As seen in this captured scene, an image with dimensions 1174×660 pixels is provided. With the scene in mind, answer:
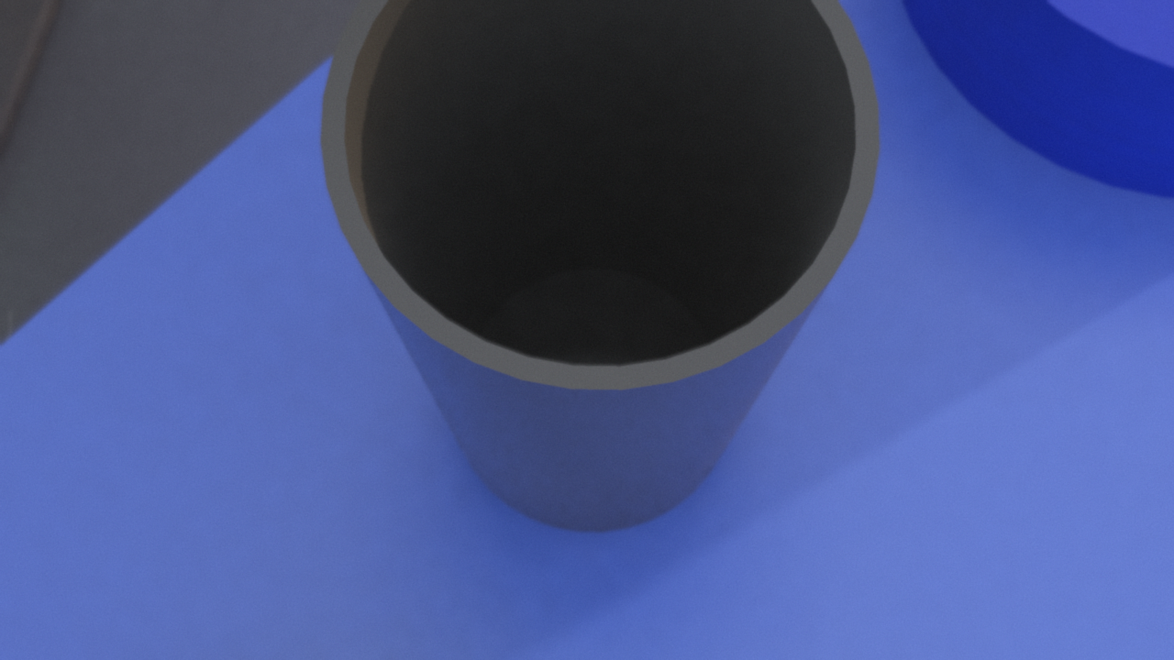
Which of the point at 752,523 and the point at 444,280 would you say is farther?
the point at 752,523

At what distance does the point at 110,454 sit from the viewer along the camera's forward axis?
38.7 cm

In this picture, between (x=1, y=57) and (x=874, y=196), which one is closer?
(x=874, y=196)

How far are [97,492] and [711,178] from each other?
0.119 meters

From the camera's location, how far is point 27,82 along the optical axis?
2.385 ft

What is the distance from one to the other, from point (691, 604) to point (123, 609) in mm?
94

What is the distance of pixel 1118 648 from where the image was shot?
1.237 ft

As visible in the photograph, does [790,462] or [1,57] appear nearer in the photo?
[790,462]

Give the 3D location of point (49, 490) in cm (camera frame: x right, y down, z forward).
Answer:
(-9.1, 2.7, 38.5)

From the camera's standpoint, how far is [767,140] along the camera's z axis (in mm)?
325

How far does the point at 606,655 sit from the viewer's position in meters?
0.376

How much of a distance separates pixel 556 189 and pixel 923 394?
0.247 ft

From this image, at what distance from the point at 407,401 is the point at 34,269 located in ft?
1.151

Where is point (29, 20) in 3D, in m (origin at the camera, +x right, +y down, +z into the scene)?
(-0.177, -0.098, 0.727)

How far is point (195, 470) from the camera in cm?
38.6

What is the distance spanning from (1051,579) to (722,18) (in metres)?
0.124

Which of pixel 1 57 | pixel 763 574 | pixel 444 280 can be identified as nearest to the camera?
pixel 444 280

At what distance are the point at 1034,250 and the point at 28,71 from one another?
0.420 meters

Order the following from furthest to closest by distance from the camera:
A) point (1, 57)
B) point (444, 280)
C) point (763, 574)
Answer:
1. point (1, 57)
2. point (763, 574)
3. point (444, 280)

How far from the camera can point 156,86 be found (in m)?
0.730

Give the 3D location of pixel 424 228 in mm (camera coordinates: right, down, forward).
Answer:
(-24, -15, 338)

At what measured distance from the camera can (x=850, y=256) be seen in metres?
0.399

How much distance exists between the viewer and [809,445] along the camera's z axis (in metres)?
0.388
